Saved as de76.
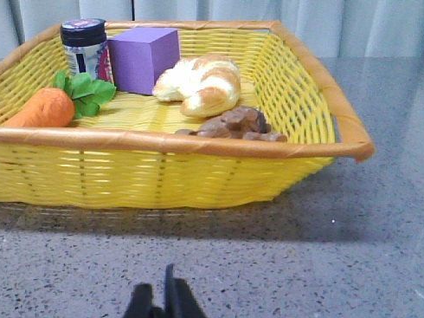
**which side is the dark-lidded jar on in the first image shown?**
left

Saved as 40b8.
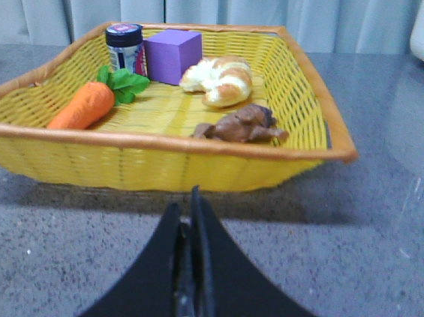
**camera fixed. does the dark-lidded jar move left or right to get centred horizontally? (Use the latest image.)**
right

